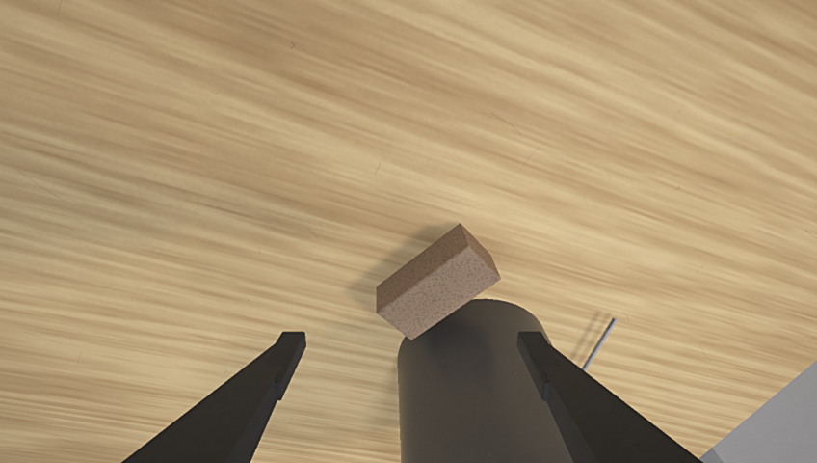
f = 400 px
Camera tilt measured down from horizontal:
59 deg
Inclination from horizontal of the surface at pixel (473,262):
0 deg
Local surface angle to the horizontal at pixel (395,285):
90 deg
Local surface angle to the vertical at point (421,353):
1 deg
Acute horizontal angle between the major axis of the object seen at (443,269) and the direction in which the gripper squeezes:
41 deg
